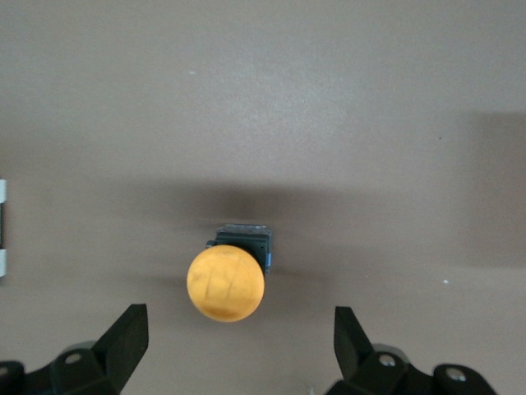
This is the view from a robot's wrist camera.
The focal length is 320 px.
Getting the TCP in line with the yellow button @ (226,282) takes 1 centimeter to the left and 2 centimeters up.
